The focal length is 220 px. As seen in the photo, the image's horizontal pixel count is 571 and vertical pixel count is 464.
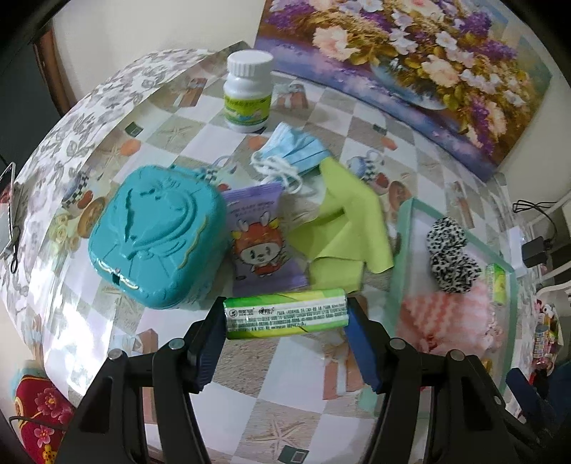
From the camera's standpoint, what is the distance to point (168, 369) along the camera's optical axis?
57mm

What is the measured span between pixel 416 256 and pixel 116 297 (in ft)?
1.079

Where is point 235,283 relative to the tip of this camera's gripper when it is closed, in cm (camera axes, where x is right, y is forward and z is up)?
(-4.3, 5.5, 0.2)

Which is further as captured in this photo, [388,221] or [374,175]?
[374,175]

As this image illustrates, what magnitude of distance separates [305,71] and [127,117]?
0.329 m

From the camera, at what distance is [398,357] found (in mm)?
63

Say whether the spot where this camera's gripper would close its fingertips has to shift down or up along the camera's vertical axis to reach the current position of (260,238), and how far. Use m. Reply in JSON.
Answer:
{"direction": "up", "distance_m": 0.041}

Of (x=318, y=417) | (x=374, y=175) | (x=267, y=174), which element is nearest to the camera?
(x=318, y=417)

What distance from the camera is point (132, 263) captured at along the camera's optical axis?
0.099 metres

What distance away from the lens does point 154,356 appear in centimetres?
6.3

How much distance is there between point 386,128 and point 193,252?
37.3cm

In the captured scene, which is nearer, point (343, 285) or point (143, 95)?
point (343, 285)

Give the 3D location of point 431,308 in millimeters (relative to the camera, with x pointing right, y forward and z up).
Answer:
(160, 192, -68)

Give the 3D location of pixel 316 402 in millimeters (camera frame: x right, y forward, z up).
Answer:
(29, 160, -142)

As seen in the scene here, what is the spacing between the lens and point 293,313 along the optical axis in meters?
0.105

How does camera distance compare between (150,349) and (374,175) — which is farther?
(374,175)

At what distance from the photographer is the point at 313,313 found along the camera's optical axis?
0.106m

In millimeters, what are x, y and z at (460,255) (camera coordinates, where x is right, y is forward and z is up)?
(211, 202, -11)

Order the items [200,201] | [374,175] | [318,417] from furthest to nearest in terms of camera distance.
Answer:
[374,175] > [318,417] > [200,201]

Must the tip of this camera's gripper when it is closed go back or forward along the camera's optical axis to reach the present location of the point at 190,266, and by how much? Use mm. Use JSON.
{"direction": "back", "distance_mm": 24}

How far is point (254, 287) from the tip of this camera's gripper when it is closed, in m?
0.060

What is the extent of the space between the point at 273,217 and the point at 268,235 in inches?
0.61

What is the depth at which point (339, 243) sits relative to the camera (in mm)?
208

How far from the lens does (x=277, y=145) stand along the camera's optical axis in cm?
23.8

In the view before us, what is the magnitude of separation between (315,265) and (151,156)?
0.774ft

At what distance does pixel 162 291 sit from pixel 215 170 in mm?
172

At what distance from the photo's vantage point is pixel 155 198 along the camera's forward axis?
11.1 centimetres
